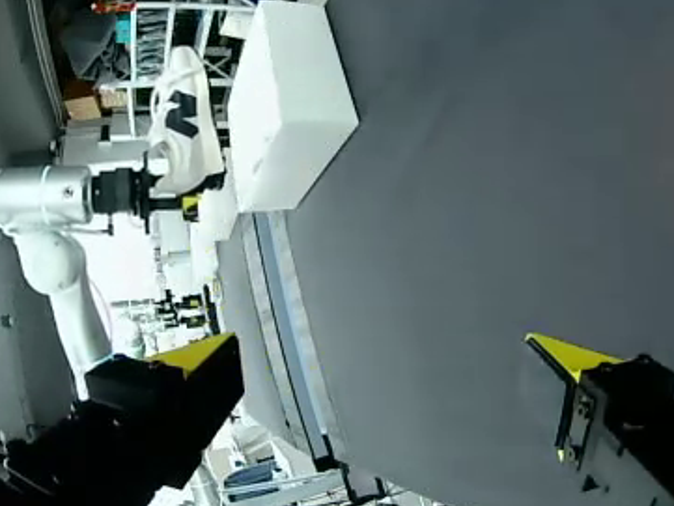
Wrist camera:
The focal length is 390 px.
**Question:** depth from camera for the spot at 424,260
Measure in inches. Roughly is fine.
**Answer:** About 21 in.

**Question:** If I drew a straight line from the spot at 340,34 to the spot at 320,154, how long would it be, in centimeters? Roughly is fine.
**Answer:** About 23 cm.

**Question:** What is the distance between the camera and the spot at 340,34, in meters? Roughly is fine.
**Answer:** About 0.65 m.

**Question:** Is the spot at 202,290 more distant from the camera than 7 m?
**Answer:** No.

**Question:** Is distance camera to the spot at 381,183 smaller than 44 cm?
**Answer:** No.

